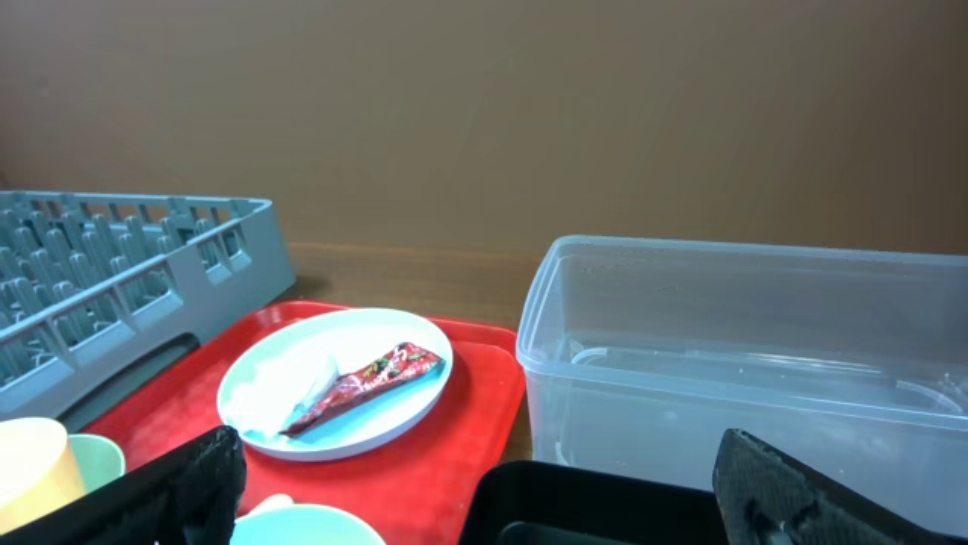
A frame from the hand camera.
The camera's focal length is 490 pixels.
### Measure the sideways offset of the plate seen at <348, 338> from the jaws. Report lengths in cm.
12.6 cm to the left.

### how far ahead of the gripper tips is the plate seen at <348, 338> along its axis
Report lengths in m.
Approx. 0.322 m.

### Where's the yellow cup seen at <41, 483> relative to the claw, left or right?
Hmm, left.

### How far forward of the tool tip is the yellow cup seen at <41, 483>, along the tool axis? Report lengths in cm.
8.9 cm more.

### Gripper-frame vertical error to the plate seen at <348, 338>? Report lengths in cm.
For the arm to point straight at the plate seen at <348, 338>, its up/down shift in the gripper's frame is 17.8 cm down.

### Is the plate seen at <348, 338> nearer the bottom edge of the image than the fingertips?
No.

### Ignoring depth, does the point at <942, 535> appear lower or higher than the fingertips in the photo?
The point at <942, 535> is lower in the photo.

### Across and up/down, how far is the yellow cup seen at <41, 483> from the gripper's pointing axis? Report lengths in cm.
The gripper should go 20.0 cm to the left and 10.9 cm down.

